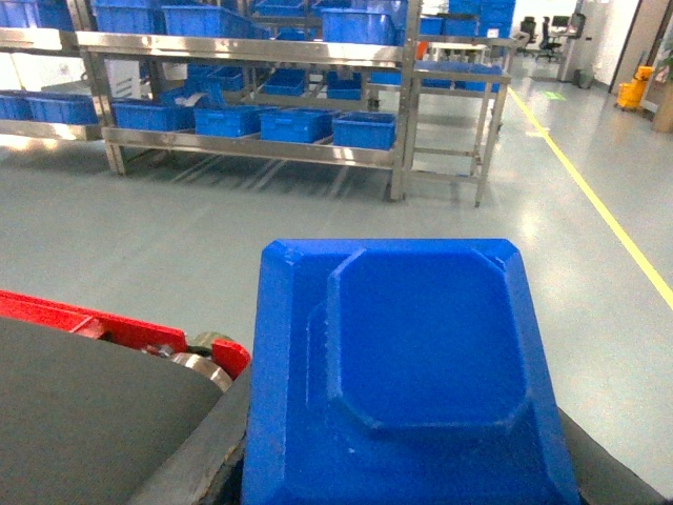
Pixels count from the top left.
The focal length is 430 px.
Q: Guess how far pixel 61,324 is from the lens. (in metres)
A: 0.424 metres
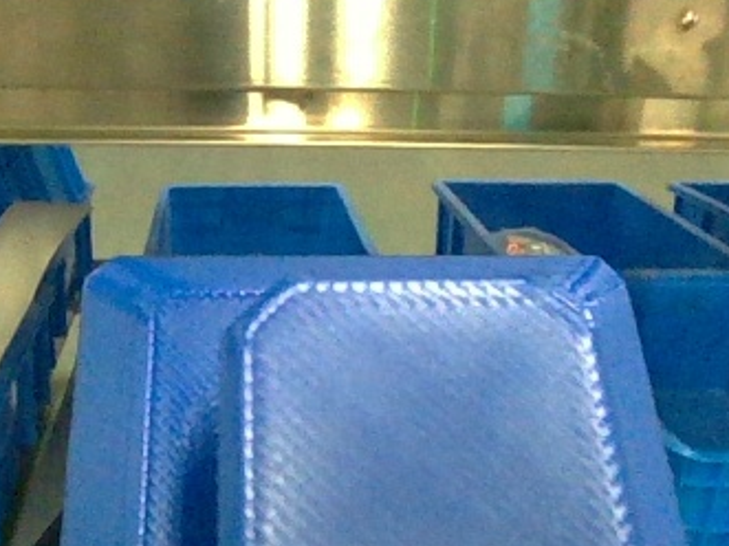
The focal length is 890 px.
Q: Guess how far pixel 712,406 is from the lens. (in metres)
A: 1.232 metres
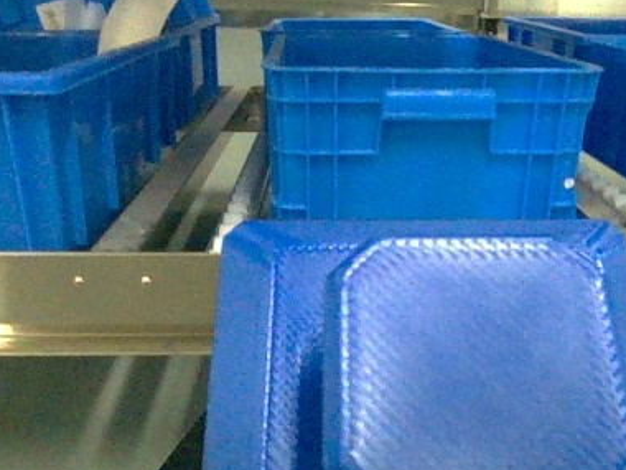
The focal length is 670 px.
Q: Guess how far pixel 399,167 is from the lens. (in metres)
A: 0.635 metres
